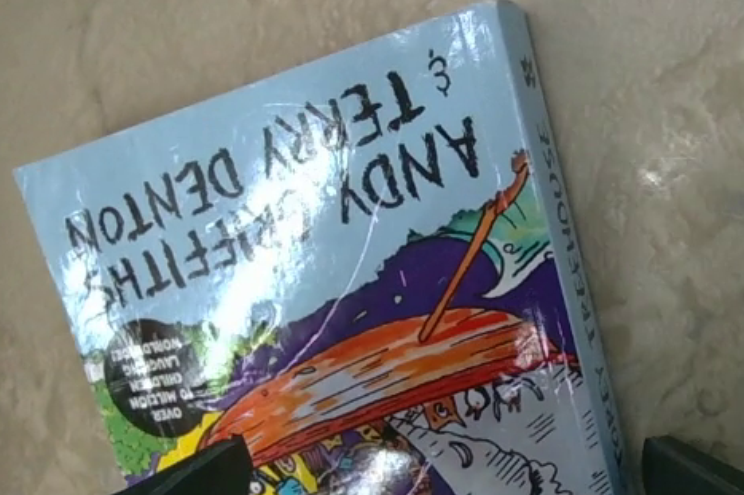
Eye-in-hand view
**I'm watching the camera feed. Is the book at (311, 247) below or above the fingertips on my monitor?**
above

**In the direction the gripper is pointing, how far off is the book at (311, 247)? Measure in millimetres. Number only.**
33

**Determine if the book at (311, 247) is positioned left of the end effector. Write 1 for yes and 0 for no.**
1

